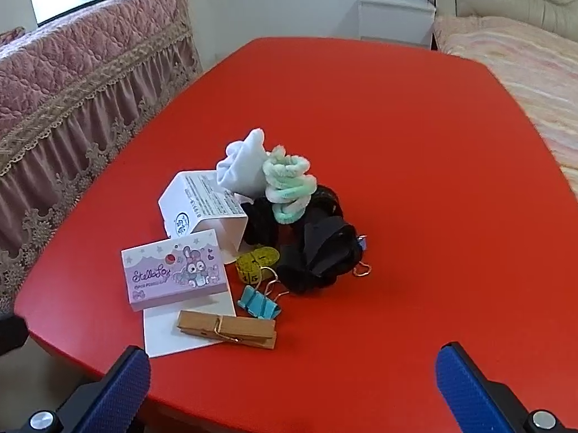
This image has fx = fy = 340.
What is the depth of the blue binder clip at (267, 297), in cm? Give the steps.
True span ≈ 2.2 cm
Opposite edges: (254, 286), (281, 309)
Apparent span = √((281 - 254)² + (309 - 286)²) = 35 px
Distance = focal length × true span / apparent span = 340 × 2.2 / 35 = 21.4 cm
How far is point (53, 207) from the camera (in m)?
0.428
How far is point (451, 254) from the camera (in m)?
0.241
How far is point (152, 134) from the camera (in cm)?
38.2
